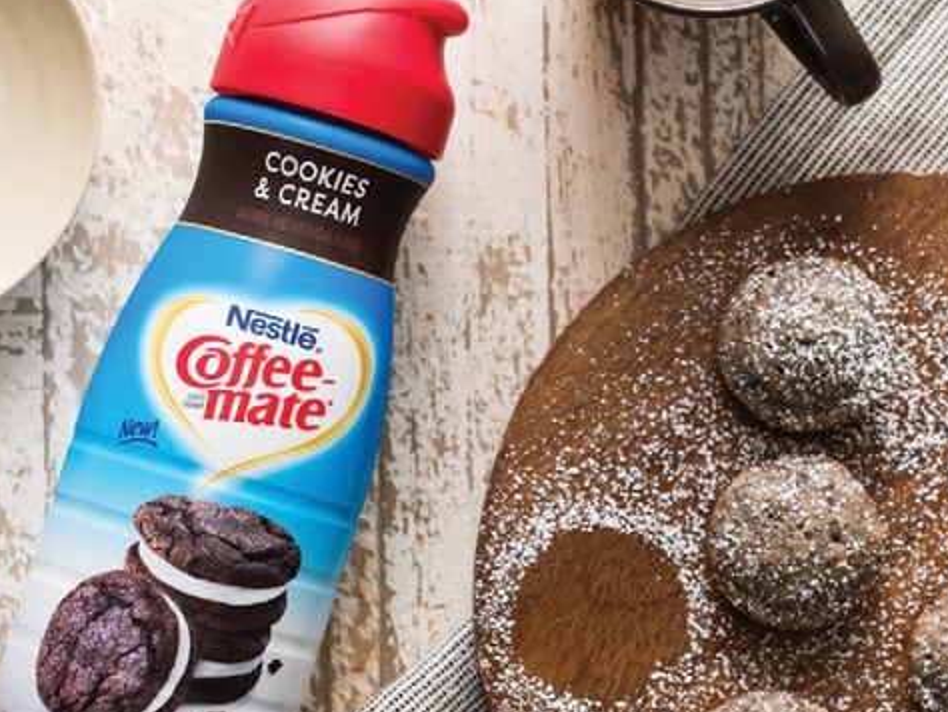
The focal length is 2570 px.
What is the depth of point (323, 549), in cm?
62.2
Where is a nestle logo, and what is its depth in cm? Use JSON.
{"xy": [273, 327], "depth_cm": 61.2}
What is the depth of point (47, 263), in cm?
66.9
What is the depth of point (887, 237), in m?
0.644
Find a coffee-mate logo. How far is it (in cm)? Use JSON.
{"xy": [259, 379], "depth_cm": 61.0}
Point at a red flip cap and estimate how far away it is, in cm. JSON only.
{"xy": [347, 49], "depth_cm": 60.0}
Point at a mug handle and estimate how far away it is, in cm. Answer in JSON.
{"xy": [827, 43], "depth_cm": 61.0}
